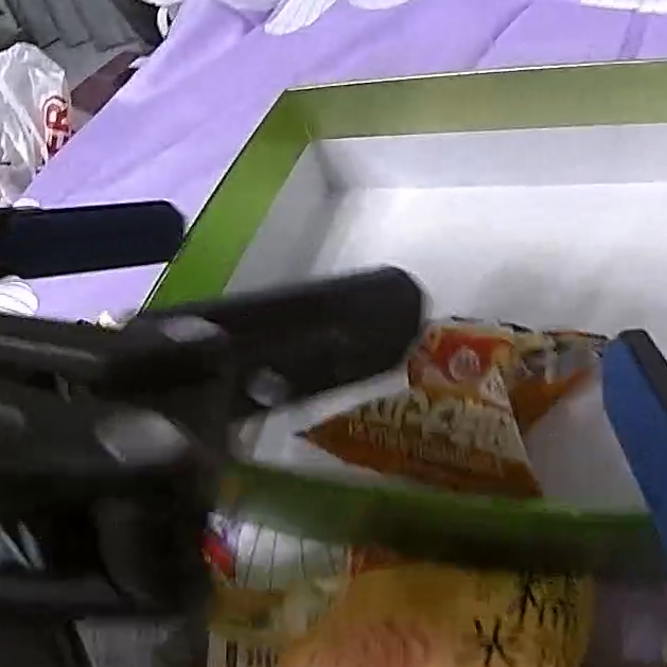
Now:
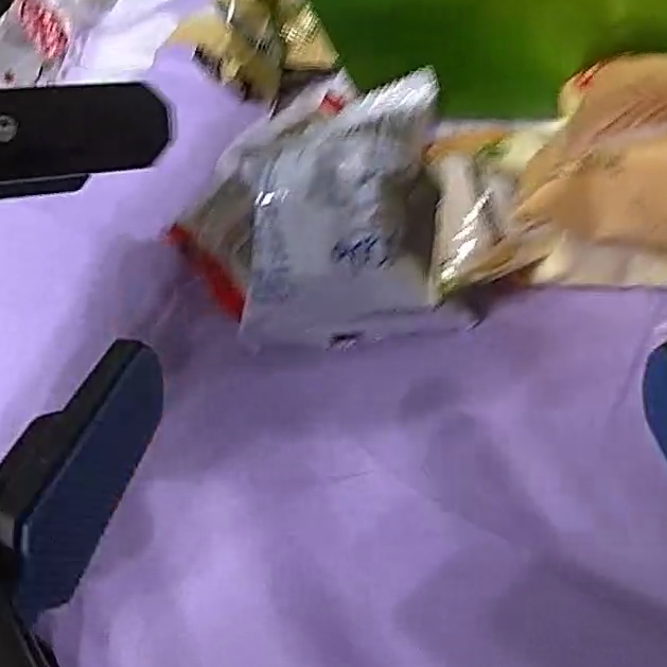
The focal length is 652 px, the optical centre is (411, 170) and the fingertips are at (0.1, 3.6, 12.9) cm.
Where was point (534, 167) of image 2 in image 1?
[287, 659]
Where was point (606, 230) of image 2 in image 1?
out of view
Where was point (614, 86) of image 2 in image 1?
[363, 617]
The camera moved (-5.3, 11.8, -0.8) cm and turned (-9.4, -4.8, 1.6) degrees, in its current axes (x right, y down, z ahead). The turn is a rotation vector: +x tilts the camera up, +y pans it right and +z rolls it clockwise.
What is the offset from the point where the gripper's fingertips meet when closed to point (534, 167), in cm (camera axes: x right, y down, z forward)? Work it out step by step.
Same point in image 1: (287, 659)
Lens distortion: too large to triangulate
Depth by eye ≈ 17.4 cm
Right of the camera = (x - centre x) * depth / focal length = (534 - 411) * 17.4 / 652 = 3.3 cm
Down from the camera = (y - centre y) * depth / focal length = (167 - 170) * 17.4 / 652 = -0.1 cm
Offset = (right, down, depth) - fingertips = (3.3, -0.1, 17.4) - (0.1, 3.6, 12.9) = (3.2, -3.7, 4.5) cm
Between the fingers? no
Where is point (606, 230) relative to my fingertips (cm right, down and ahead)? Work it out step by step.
Same point in image 1: out of view, so can't triangulate
Depth by eye ≈ 15.1 cm
Right of the camera ≈ 4.7 cm
Down from the camera ≈ 1.4 cm
Offset = (right, down, depth) - fingertips = (4.7, 1.4, 15.1) - (0.1, 3.6, 12.9) = (4.6, -2.2, 2.2) cm
Between the fingers? no
